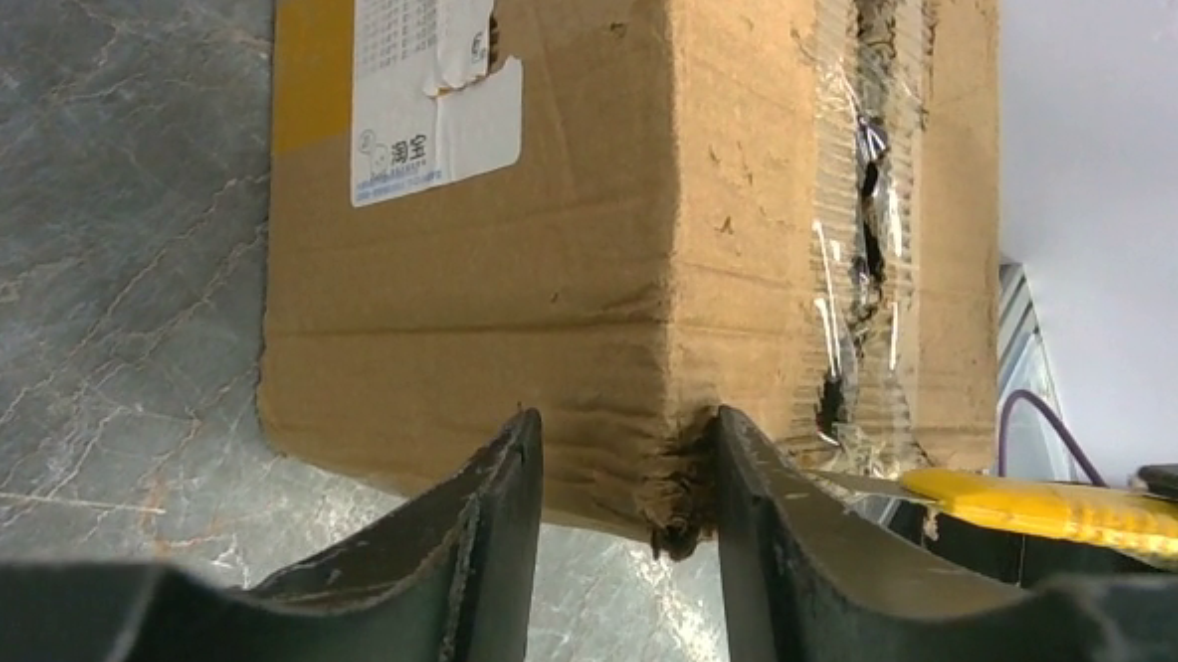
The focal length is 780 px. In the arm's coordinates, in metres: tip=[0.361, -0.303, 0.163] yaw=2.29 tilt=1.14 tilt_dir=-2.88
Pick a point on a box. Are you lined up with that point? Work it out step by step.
Box: at (560, 185)
Where the gripper would land if it went straight down: (624, 429)
Error right in the image ≈ -0.012 m
Error up in the image ≈ 0.046 m
Image right, in the arm's axes = (cos(yaw), sin(yaw)) = (cos(2.29), sin(2.29)) = (-0.659, 0.752)
Image up, in the arm's axes = (-sin(yaw), cos(yaw)) = (-0.752, -0.659)
Move = error right × image right + error up × image up = -0.012 × (-0.659, 0.752) + 0.046 × (-0.752, -0.659) = (-0.027, -0.039) m
Goal = tip + move = (0.361, -0.303) + (-0.027, -0.039) = (0.334, -0.342) m
Length of the move = √((-0.027)² + (-0.039)²) = 0.047 m
Lined up (within 0.02 m)? 0.047 ≥ 0.02, so no
